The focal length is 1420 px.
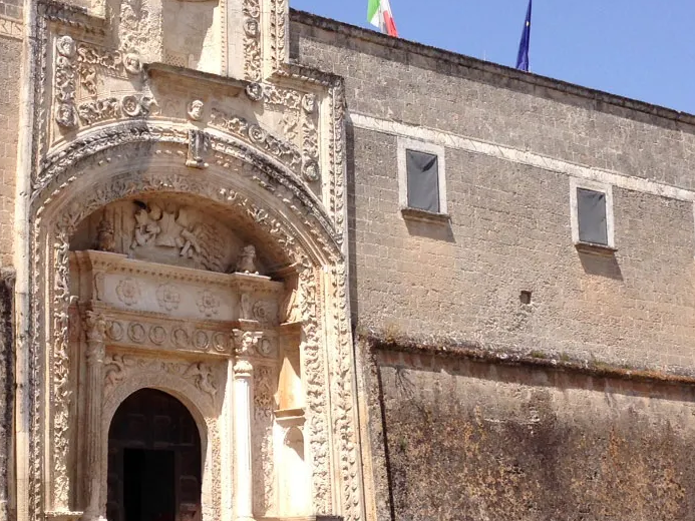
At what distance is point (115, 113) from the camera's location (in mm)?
14575

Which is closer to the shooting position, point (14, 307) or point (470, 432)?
point (14, 307)

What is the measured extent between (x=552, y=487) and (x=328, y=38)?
607 centimetres

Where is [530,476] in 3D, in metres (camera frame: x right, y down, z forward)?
(2.20, 2.61, 17.24)

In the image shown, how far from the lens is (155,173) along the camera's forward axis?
14768mm

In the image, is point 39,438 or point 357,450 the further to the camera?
point 357,450

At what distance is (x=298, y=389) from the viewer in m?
15.7

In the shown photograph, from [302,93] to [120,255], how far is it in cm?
312

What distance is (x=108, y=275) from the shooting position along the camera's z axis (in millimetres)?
14560

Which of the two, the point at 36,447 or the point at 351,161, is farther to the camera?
the point at 351,161

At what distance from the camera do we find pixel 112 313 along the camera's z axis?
1457cm

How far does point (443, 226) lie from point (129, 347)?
4532mm

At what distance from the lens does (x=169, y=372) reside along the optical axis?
15.2 metres

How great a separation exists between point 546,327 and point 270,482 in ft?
15.1

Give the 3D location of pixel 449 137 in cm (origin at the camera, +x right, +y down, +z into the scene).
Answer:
(126, -153, 1777)

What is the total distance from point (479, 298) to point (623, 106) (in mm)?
4238

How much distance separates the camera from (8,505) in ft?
41.8

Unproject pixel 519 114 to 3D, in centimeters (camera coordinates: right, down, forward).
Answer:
(224, -190, 1871)

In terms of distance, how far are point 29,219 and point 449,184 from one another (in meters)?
5.88

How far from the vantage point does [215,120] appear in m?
15.4

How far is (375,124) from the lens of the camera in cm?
1701
